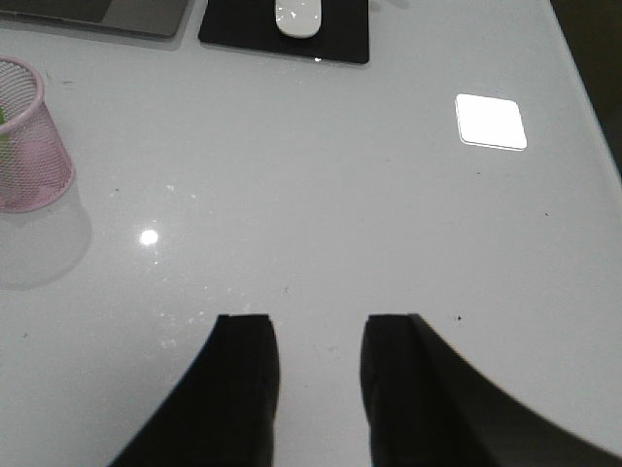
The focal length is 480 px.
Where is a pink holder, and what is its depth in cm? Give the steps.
Location: (35, 162)
Edges: (37, 72), (37, 207)
Apparent span = 207 - 72 = 135 px
Actual span ≈ 11.5 cm
Depth = focal length * actual span / apparent span = 480 * 11.5 / 135 = 40.9 cm
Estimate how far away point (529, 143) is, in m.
0.542
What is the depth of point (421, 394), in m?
0.087
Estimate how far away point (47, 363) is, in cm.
35.3
